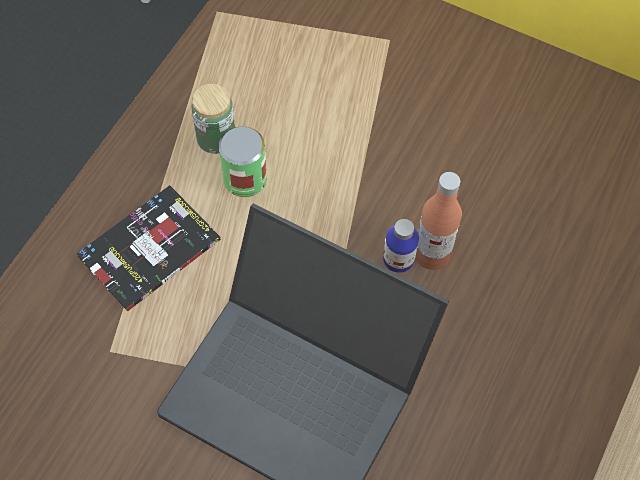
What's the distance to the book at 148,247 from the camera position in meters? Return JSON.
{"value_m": 1.67}
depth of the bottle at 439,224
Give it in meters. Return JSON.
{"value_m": 1.54}
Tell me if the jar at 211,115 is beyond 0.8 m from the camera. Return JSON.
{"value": true}
